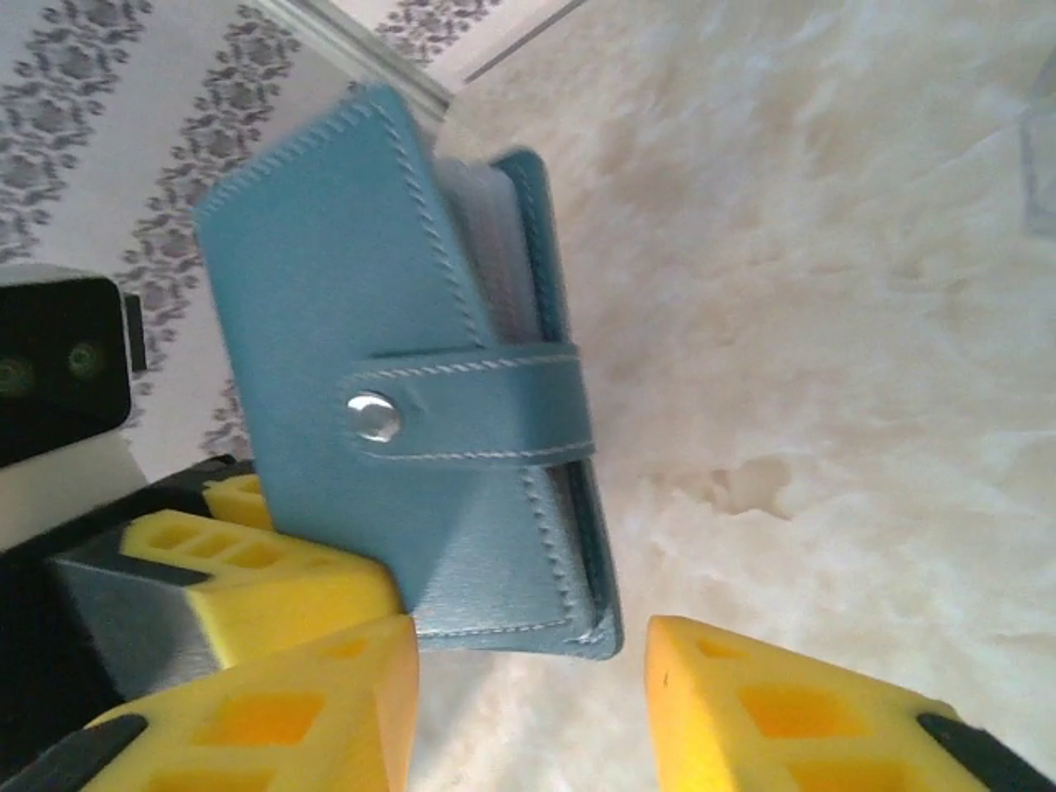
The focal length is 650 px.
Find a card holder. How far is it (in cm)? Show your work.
Position in the image: (386, 279)
Opposite edges: (352, 100), (452, 647)
Apparent size = √((452 − 352)² + (647 − 100)²) = 556 px
True size ≈ 10.6 cm
Distance from the camera = focal length × true size ÷ apparent size = 650 × 10.6 ÷ 556 = 12.4 cm
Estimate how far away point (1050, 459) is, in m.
0.205
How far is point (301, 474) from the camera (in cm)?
13.9
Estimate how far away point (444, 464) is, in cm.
12.1
